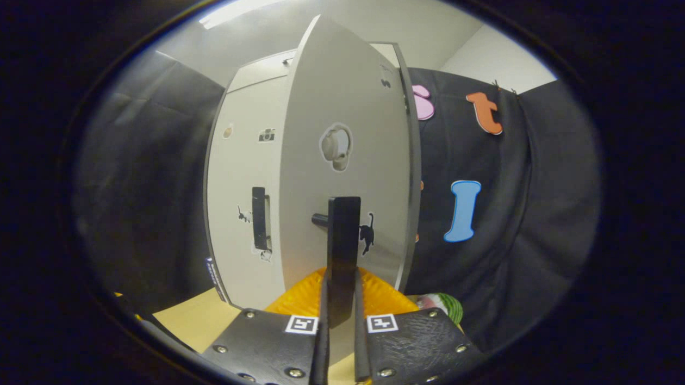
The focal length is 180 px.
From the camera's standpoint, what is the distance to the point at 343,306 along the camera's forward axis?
0.12 metres

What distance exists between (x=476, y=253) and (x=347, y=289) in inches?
26.07

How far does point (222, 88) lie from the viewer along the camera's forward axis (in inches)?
13.18

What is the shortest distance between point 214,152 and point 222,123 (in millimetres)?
45

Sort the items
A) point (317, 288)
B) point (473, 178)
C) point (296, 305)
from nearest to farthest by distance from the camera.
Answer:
point (296, 305) → point (317, 288) → point (473, 178)

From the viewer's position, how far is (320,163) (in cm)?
13.8

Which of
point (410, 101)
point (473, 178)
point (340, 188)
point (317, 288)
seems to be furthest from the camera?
point (473, 178)

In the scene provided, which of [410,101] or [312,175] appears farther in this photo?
[410,101]

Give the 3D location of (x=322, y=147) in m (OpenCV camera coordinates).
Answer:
(-0.017, -0.042, 0.137)

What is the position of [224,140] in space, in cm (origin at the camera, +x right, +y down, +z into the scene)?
(-14.2, -7.3, 16.4)

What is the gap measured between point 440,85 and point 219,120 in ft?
2.38

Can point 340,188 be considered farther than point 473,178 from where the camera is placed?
No

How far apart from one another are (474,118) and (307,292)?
0.78 metres

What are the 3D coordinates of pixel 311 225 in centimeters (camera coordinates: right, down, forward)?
(-2.5, 3.0, 13.6)

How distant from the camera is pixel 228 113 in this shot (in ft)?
0.54

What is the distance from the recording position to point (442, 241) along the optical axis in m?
0.50

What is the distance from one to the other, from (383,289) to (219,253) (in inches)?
8.04

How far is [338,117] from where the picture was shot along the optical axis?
146mm

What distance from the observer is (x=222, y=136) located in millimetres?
166

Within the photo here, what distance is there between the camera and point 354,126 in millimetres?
155

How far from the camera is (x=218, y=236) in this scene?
0.17 metres

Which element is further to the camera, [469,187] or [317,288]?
[469,187]
